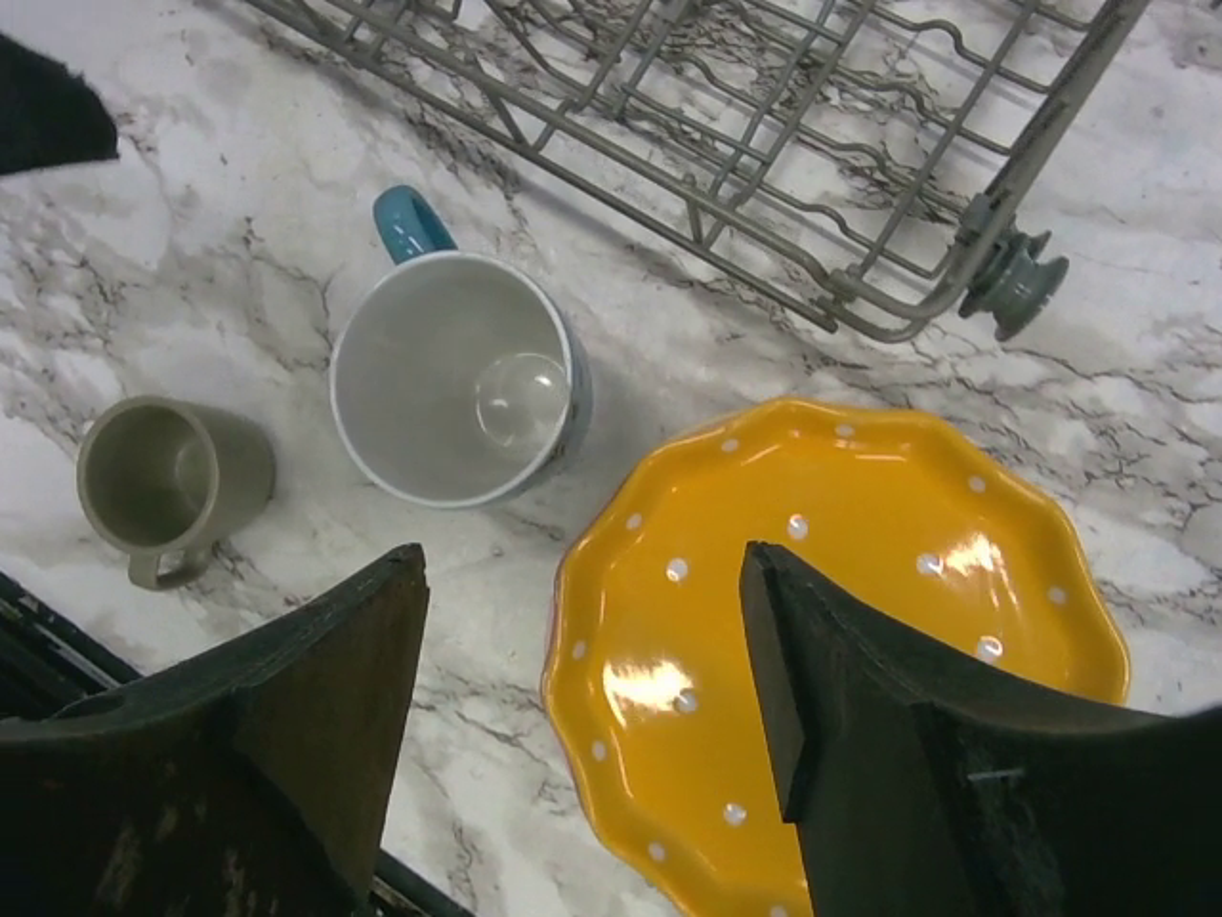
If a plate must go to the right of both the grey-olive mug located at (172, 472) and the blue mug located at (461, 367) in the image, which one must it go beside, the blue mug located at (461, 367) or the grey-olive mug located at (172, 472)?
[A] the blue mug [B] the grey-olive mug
A

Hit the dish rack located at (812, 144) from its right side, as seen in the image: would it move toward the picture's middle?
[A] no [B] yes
B

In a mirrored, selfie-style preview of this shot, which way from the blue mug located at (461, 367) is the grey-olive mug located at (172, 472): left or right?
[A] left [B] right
B

